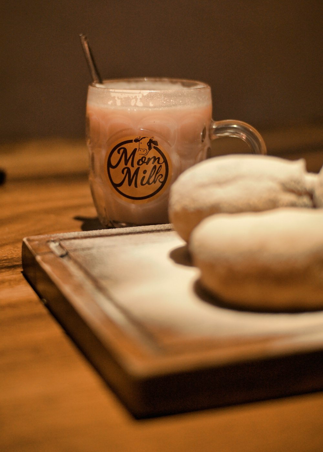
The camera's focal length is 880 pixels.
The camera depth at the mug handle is 61.2 cm.
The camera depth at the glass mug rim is 63.7 cm.
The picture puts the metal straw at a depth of 63.2 cm.
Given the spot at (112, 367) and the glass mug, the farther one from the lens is the glass mug.
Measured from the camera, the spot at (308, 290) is 42.9 cm away.
